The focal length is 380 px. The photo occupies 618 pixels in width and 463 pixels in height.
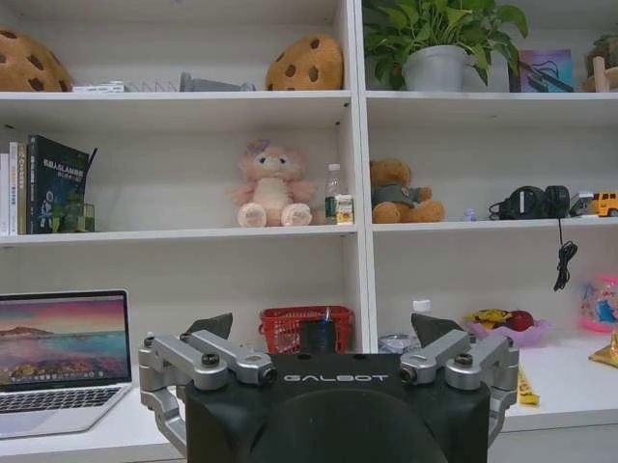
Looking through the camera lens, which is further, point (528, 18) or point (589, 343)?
point (528, 18)

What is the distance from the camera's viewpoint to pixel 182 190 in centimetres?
115.2

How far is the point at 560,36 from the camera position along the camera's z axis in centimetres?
125.4

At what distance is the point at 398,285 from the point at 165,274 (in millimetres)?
715

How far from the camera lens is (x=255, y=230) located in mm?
925

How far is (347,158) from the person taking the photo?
1051mm

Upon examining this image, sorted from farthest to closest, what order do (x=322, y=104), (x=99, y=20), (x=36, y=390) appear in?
(x=99, y=20) → (x=322, y=104) → (x=36, y=390)

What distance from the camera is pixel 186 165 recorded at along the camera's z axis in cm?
115.8

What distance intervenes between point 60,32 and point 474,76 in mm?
1291

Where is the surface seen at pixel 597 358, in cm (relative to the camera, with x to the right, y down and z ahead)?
(69.1, 29.1, 88.6)

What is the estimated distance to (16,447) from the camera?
572mm

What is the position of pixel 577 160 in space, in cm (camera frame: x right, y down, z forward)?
(92.4, -25.2, 126.8)

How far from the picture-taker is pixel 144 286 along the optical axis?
1.13 metres

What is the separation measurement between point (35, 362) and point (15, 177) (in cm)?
46.7

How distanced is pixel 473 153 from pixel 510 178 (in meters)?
0.15

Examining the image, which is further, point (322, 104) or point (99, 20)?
point (99, 20)

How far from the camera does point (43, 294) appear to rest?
779 mm

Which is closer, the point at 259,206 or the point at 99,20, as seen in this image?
the point at 259,206

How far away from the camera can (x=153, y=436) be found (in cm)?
58.7

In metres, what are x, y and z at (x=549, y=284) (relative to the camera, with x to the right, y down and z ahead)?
(0.804, 0.161, 1.232)

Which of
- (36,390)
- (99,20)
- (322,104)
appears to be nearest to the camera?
(36,390)

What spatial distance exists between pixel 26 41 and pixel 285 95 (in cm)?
70.4

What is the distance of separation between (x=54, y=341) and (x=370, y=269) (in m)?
0.72
